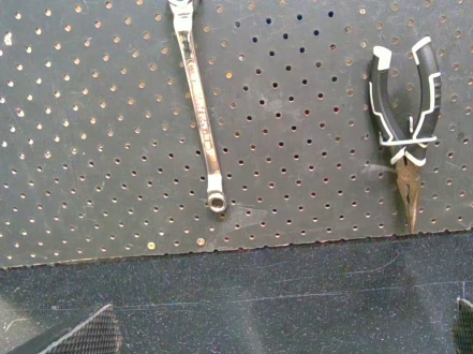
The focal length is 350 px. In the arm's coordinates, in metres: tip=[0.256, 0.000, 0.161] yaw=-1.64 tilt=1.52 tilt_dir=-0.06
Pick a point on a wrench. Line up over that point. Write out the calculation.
Wrench: pixel (200, 102)
Spot straight below the gripper: below the image
Offset right in the image: about -0.082 m
Offset up in the image: about 0.224 m
Image right, in the arm's axes = (cos(yaw), sin(yaw)) = (cos(-1.64), sin(-1.64)) = (-0.069, -0.998)
Image up, in the arm's axes = (-sin(yaw), cos(yaw)) = (0.998, -0.069)
Move = offset right * image right + offset up * image up = -0.082 * (-0.069, -0.998) + 0.224 * (0.998, -0.069) = (0.229, 0.066) m
Goal = tip + move = (0.256, 0.000) + (0.229, 0.066) = (0.485, 0.066) m
Length of the move = sqrt(0.229^2 + 0.066^2) = 0.238 m
Lined up before moving (within 0.02 m)? 0.238 >= 0.02, so no
